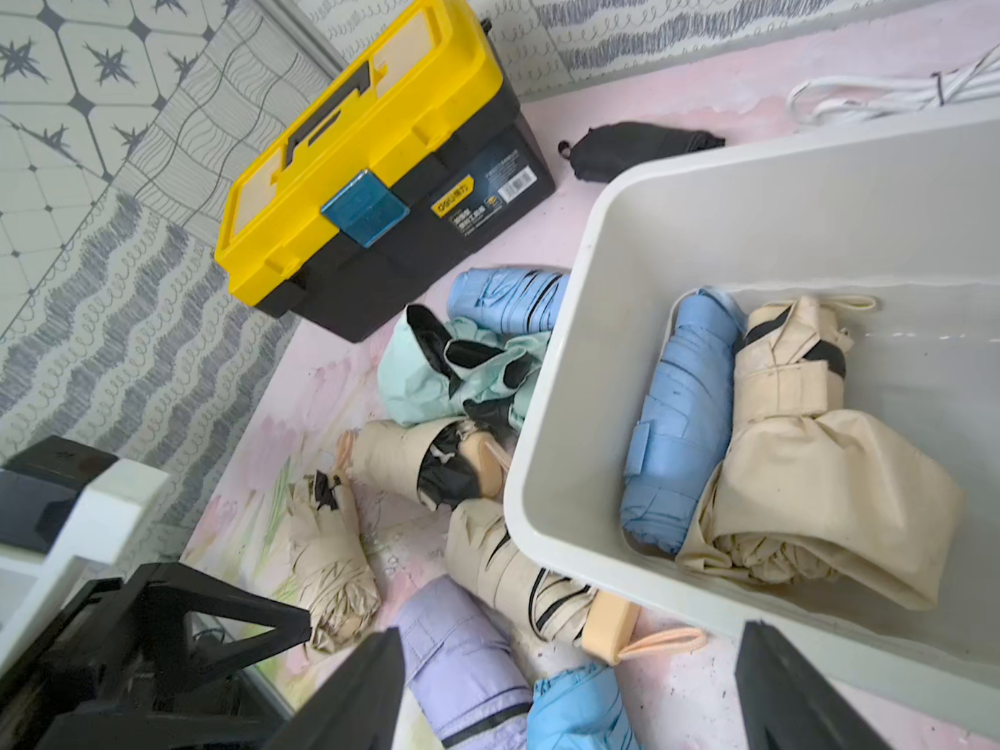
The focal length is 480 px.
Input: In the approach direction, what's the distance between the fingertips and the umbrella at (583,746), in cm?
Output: The umbrella at (583,746) is 8.9cm ahead.
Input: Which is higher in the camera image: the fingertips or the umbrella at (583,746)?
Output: In the camera image, the fingertips appear higher than the umbrella at (583,746).
